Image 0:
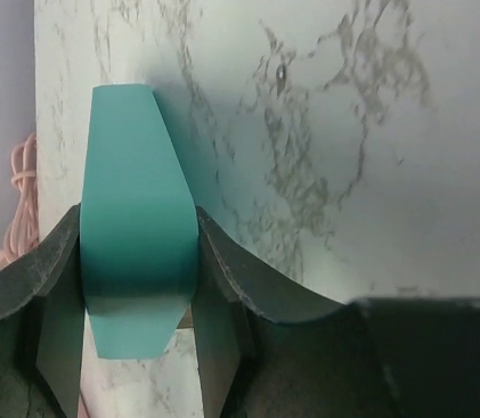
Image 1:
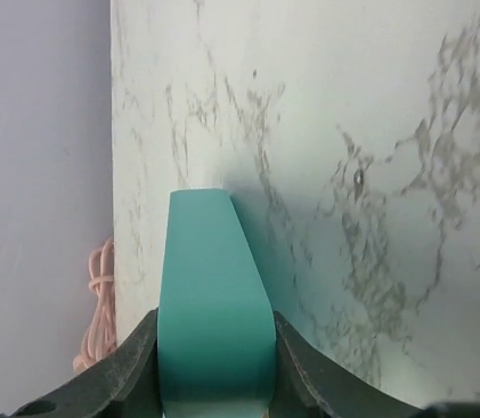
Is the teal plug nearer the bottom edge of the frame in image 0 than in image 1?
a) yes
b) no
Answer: b
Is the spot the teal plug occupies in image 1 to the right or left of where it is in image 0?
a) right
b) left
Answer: a
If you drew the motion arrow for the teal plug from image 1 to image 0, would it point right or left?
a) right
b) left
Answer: b
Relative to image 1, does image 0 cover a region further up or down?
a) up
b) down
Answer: b
